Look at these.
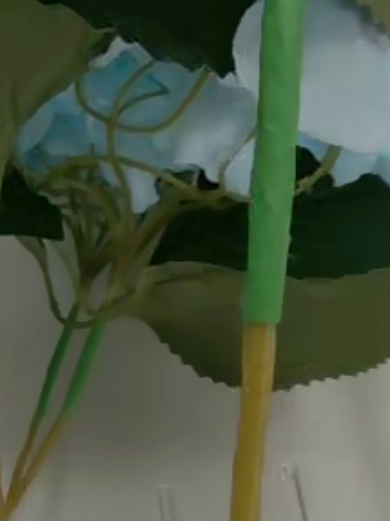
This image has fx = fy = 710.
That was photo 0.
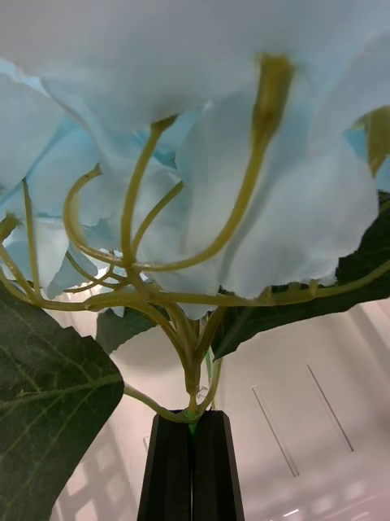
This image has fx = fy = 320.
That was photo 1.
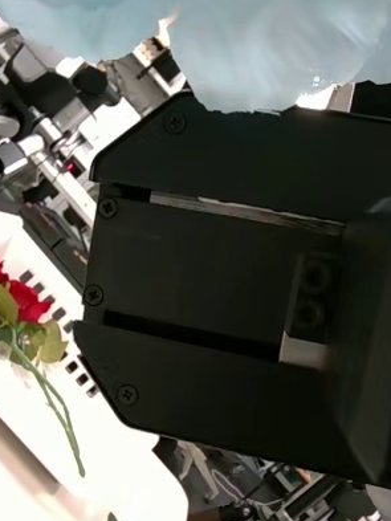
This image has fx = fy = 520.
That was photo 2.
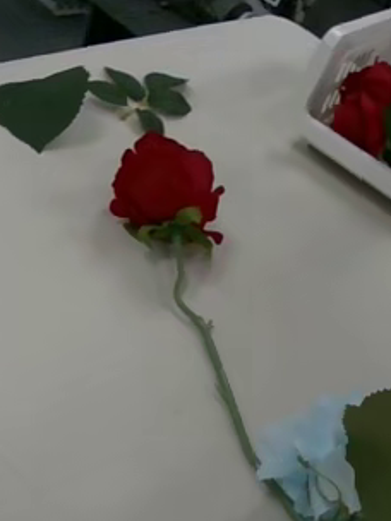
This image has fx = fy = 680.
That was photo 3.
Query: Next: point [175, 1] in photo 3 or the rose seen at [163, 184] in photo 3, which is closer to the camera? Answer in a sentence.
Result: Pretty sure it's the rose seen at [163, 184] in photo 3.
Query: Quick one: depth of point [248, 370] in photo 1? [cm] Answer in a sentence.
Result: Its depth is about 28.2 centimetres.
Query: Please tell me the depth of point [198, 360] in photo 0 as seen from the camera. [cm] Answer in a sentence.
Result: Point [198, 360] in photo 0 sits about 27.2 centimetres away.
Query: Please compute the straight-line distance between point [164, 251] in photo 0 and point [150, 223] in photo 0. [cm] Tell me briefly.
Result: Close to 1.1 centimetres.
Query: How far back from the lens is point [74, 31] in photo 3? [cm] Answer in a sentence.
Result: Its depth is about 262.2 centimetres.
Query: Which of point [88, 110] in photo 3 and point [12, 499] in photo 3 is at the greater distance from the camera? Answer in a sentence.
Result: That's point [88, 110] in photo 3.
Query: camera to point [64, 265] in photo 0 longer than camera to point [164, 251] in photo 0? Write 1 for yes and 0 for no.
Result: 1
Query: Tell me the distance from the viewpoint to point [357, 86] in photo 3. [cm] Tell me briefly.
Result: 77.4 centimetres, roughly.
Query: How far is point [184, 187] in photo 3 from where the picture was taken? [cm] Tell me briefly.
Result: Looks like 48.7 centimetres.
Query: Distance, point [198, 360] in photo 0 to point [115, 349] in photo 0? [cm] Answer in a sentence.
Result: I'd say 3.2 centimetres.
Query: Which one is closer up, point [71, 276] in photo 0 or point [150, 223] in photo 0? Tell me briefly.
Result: Point [150, 223] in photo 0, I think.
